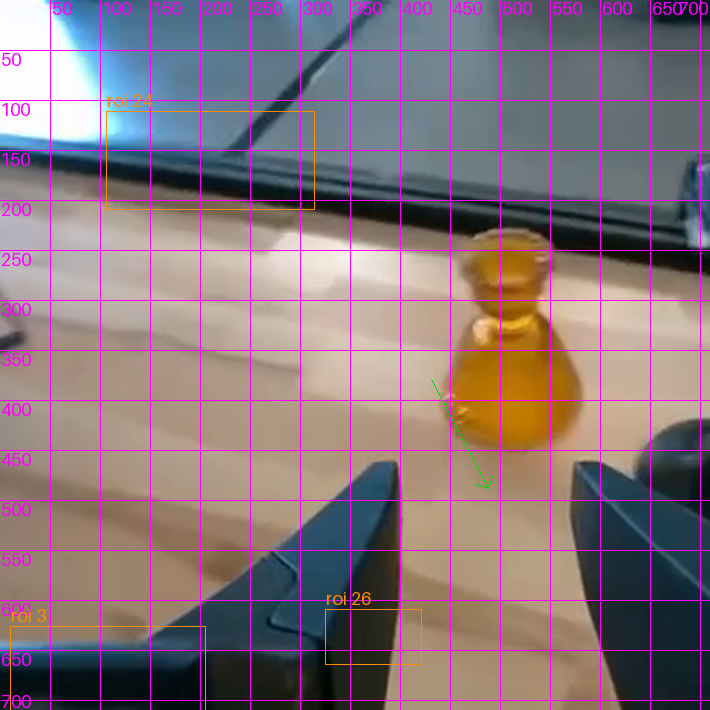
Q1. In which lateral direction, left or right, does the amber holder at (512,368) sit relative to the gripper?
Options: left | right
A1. right

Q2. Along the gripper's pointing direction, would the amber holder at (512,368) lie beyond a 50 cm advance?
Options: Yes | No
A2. No

